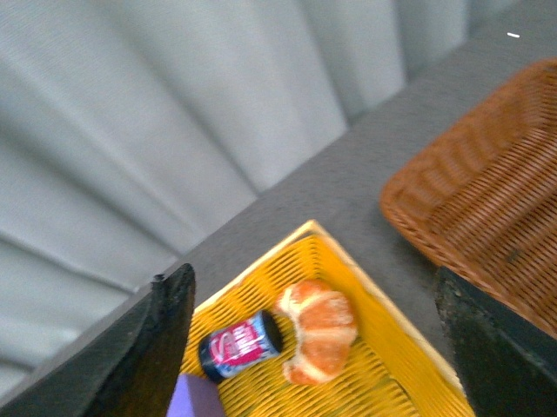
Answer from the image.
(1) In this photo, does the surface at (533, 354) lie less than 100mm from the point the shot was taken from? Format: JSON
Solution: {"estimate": true}
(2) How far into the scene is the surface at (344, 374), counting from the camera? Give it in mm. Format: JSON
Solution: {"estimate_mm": 331}
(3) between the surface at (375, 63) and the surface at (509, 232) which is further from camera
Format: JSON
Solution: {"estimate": "surface at (375, 63)"}
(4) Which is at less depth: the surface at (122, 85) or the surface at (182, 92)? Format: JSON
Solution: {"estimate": "surface at (122, 85)"}
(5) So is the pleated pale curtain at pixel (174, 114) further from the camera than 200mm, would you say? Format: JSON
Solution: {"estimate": true}
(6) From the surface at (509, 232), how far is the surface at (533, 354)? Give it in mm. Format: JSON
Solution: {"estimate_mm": 324}
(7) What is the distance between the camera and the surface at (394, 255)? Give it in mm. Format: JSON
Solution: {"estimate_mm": 380}
